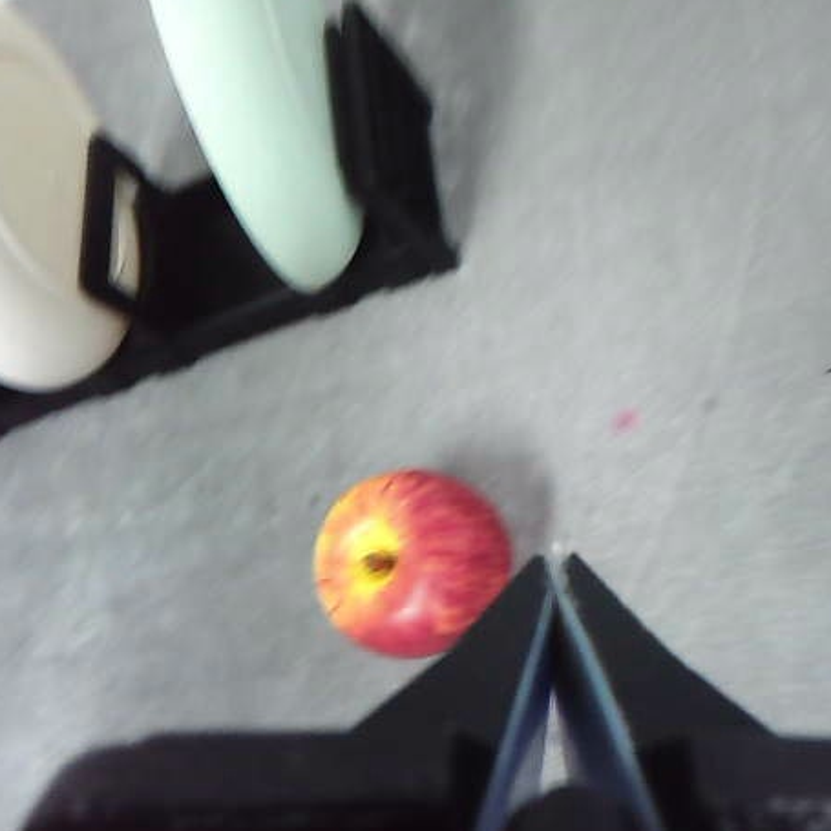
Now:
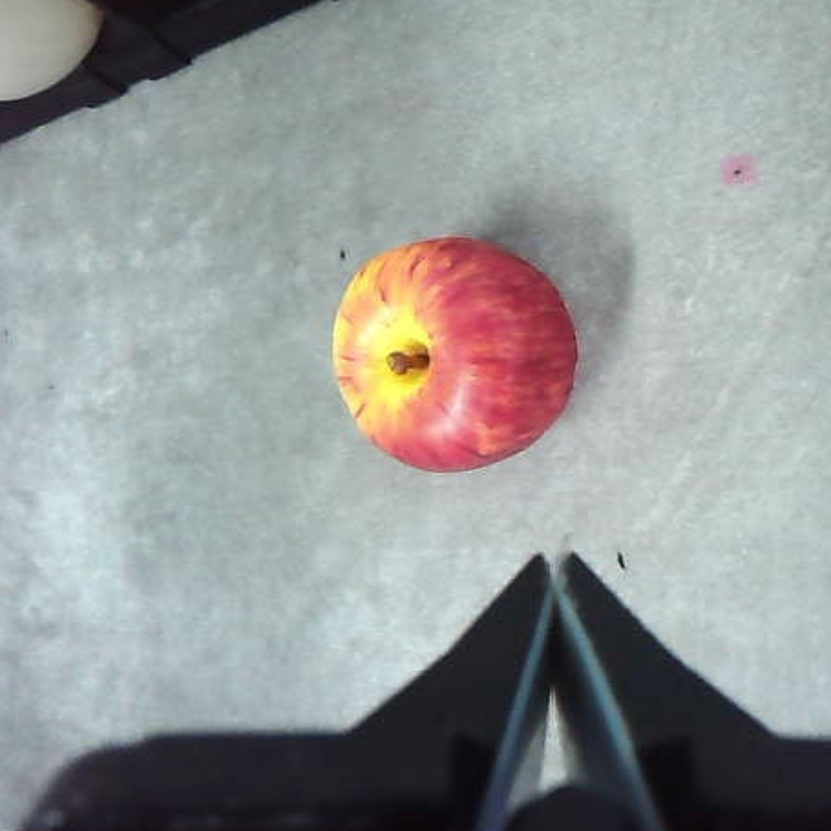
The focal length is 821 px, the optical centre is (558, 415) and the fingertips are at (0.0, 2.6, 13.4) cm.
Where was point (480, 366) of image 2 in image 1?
[439, 557]
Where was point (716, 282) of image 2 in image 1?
[616, 500]
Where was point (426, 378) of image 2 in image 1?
[394, 573]
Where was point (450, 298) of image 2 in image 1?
[415, 508]
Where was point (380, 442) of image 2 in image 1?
[354, 632]
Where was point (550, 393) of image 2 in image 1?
[492, 583]
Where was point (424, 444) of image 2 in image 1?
[392, 627]
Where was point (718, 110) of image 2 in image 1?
[606, 382]
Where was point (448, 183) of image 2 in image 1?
[405, 441]
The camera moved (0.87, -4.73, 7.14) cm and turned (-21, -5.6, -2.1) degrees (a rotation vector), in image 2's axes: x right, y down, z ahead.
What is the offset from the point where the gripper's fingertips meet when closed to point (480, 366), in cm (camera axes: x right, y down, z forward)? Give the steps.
In image 1: (439, 557)
Lens distortion: small
Without the rotation = (439, 557) rotated by (21, 5.6, 2.1) degrees = (521, 250)
Disparity in y = 250 - 366 = -116 px
Pixels from centre = 250 - 415 = -165 px
Depth = (focal length · move down - pixels from centre · move ahead) / disparity = (821 · (-4.73) - (-165) · 7.14) / (-116) = (-3883.33 - (-1178.1)) / (-116) = -2705.23 / (-116) = 23.3 cm
Right of the camera = (x - centre x) · depth / focal length = (480 - 558) · 23.3 / 821 = -2.2 cm
Down from the camera = (y - centre y) · depth / focal length = (366 - 415) · 23.3 / 821 = -1.4 cm
From the fingertips = (right, down, depth) - fingertips = (-2.2, -1.4, 23.3) - (0.0, 2.6, 13.4) = (-2.2, -4.0, 9.9) cm
Between the fingers? no
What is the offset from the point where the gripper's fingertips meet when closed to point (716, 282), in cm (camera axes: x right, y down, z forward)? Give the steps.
In image 1: (616, 500)
Lens distortion: small
Without the rotation = (616, 500) rotated by (21, 5.6, 2.1) degrees = (704, 196)
Disparity in y = 196 - 282 = -86 px
Pixels from centre = 196 - 415 = -219 px
Depth = (focal length · move down - pixels from centre · move ahead) / disparity = (821 · (-4.73) - (-219) · 7.14) / (-86) = (-3883.33 - (-1563.66)) / (-86) = -2319.67 / (-86) = 27.0 cm
Right of the camera = (x - centre x) · depth / focal length = (716 - 558) · 27.0 / 821 = 5.2 cm
Down from the camera = (y - centre y) · depth / focal length = (282 - 415) · 27.0 / 821 = -4.4 cm
From the fingertips = (right, down, depth) - fingertips = (5.2, -4.4, 27.0) - (0.0, 2.6, 13.4) = (5.2, -7.0, 13.6) cm
Between the fingers? no
